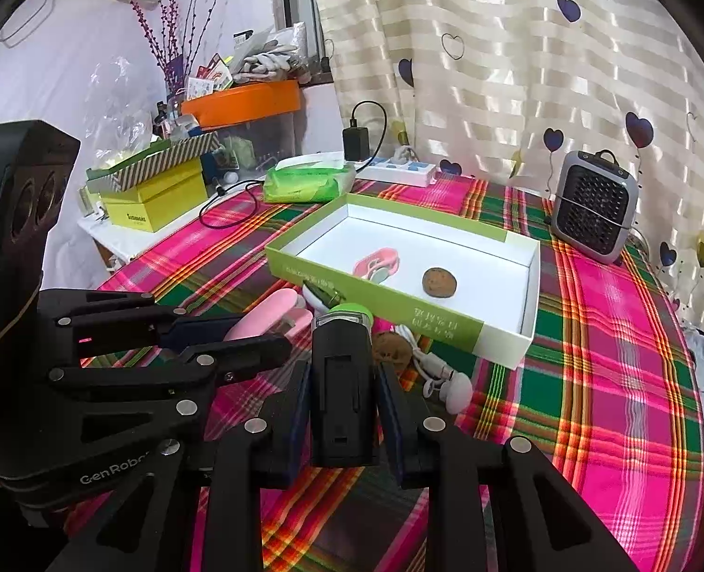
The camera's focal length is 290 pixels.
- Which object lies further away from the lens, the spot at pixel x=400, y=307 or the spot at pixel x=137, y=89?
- the spot at pixel x=137, y=89
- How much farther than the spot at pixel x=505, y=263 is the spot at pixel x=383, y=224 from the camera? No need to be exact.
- 72 millimeters
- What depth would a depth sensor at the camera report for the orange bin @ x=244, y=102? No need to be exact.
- 455 millimeters
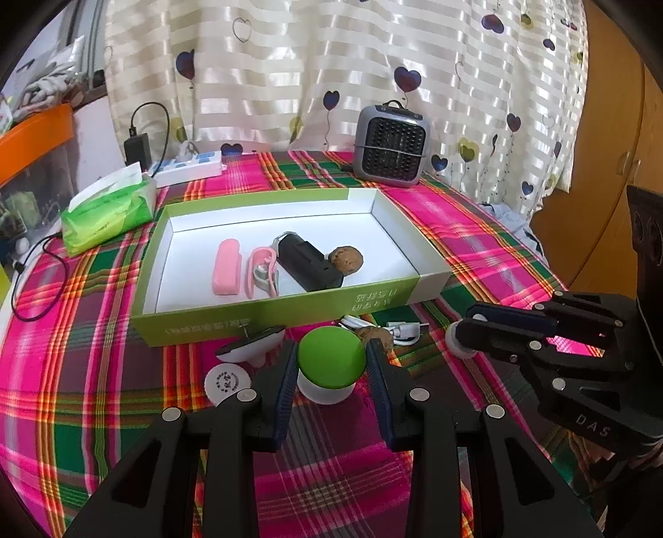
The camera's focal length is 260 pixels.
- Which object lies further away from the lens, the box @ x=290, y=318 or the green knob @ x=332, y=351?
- the box
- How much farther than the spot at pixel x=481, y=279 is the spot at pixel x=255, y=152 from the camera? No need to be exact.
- 217 millimeters
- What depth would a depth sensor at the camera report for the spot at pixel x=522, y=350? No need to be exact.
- 100 millimeters
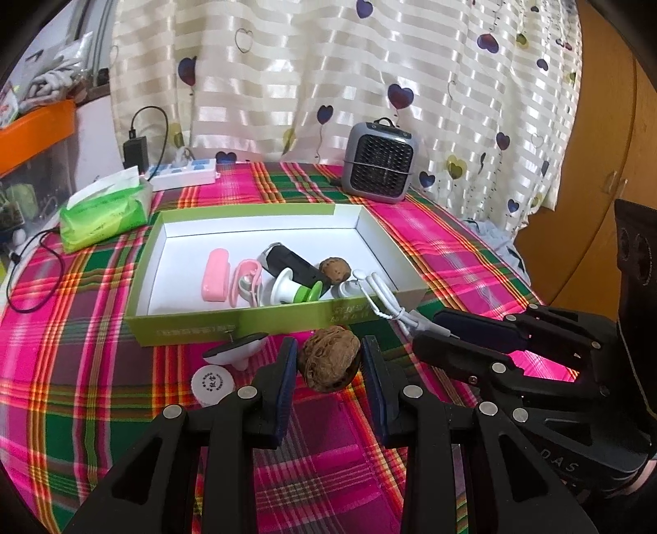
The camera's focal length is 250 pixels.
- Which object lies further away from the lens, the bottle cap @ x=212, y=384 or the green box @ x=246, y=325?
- the green box
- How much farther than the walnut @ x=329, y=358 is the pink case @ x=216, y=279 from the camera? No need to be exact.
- 85 millimeters
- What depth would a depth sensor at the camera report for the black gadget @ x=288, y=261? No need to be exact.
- 220 millimeters
